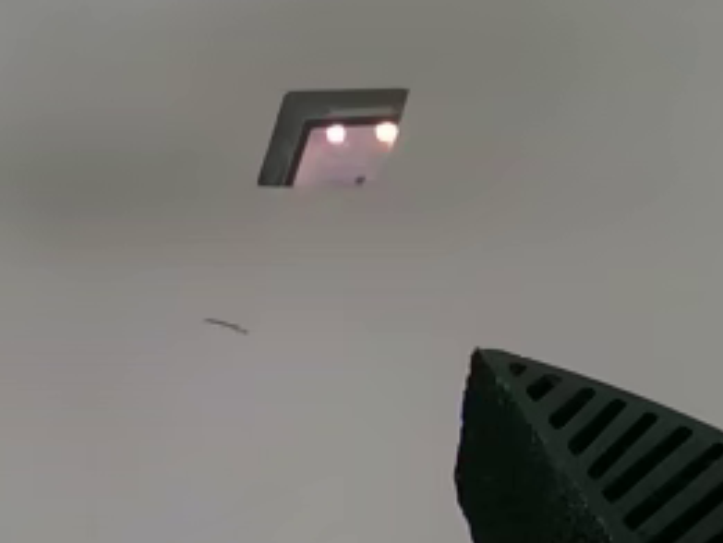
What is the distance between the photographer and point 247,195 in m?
0.51

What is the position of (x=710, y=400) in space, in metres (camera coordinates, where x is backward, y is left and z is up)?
(-0.397, -0.118, -0.046)

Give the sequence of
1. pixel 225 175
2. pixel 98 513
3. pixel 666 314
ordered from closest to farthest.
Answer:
pixel 666 314 < pixel 98 513 < pixel 225 175

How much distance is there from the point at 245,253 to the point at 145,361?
0.07 metres

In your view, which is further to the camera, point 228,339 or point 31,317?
point 31,317

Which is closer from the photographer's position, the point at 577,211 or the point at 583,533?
the point at 583,533

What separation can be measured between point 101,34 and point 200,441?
25.7 centimetres

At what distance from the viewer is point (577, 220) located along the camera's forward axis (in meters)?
0.45

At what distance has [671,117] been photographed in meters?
0.45

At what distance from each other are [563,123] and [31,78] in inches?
11.79

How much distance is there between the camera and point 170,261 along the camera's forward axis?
1.667 ft

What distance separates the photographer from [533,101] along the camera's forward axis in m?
0.48

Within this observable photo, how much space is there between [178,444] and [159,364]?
0.139 ft

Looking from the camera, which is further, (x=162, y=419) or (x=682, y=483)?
(x=162, y=419)

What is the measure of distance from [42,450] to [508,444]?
0.41 metres

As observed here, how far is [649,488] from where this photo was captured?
94 mm

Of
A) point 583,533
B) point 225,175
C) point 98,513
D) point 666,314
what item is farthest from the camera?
point 225,175

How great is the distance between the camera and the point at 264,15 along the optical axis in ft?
1.83

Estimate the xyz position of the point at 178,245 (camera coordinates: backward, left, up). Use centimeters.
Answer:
(-51.1, 8.6, 1.2)

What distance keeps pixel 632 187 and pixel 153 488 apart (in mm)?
226

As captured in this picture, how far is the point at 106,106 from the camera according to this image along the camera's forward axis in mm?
571

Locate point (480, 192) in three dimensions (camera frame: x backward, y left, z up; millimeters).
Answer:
(-467, -47, 31)

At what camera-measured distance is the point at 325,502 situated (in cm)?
42.5
